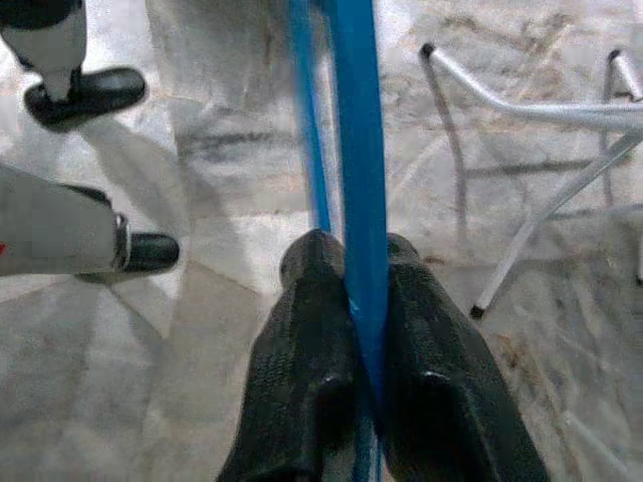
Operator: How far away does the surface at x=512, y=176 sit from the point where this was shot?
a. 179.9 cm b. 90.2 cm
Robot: b
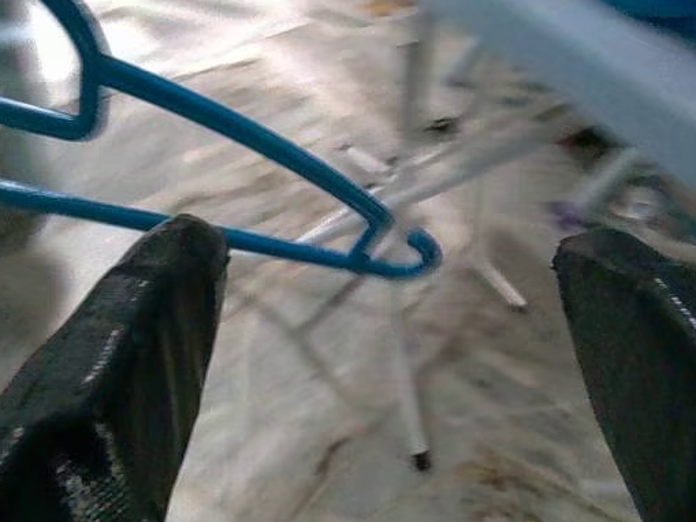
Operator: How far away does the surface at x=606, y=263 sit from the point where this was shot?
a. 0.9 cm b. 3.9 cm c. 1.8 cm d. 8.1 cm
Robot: d
